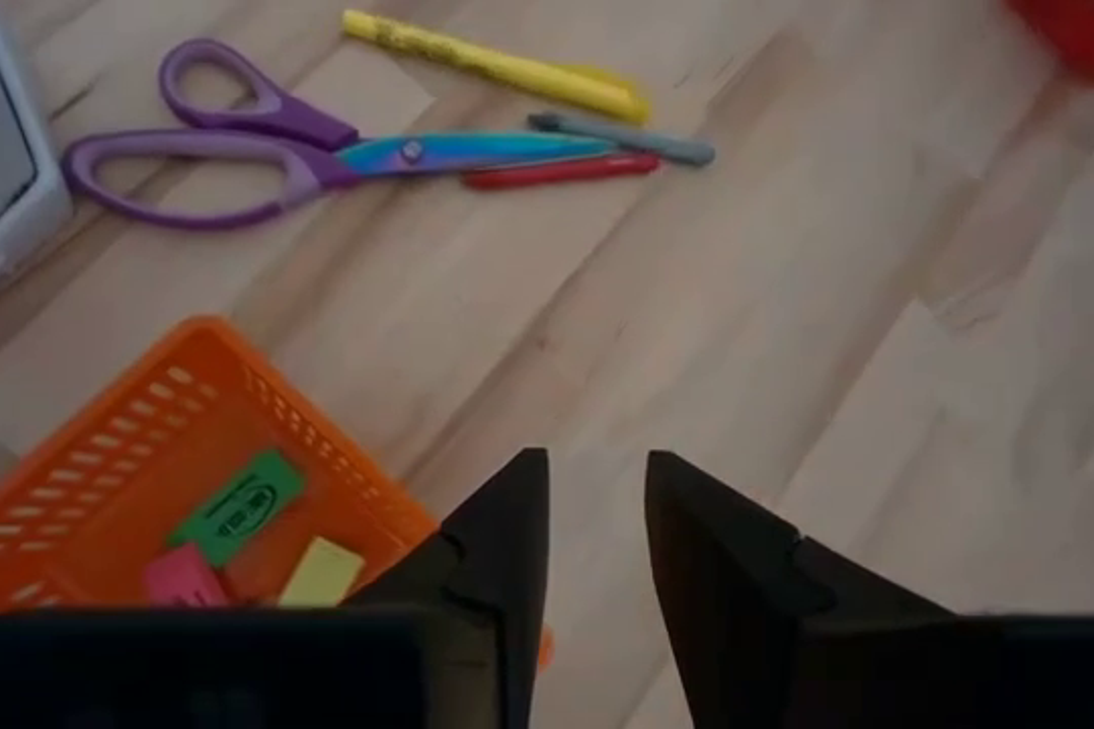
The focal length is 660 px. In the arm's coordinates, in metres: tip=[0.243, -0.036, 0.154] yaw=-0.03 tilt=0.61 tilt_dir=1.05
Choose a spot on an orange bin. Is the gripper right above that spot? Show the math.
Orange bin: pixel (136, 434)
Spot straight below the gripper: (442, 486)
Offset right in the picture: about -0.104 m
Offset up in the picture: about 0.016 m
Picture right, in the arm's axes = (cos(yaw), sin(yaw)) = (cos(-0.03), sin(-0.03)) = (1.000, -0.030)
Picture up, in the arm's axes = (-sin(yaw), cos(yaw)) = (0.030, 1.000)
Move = offset right * picture right + offset up * picture up = -0.104 * (1.000, -0.030) + 0.016 * (0.030, 1.000) = (-0.104, 0.019) m
Goal = tip + move = (0.243, -0.036) + (-0.104, 0.019) = (0.139, -0.017) m
Distance to move = sqrt((-0.104)^2 + 0.019^2) = 0.106 m
Lined up (within 0.02 m)? 0.106 >= 0.02, so no
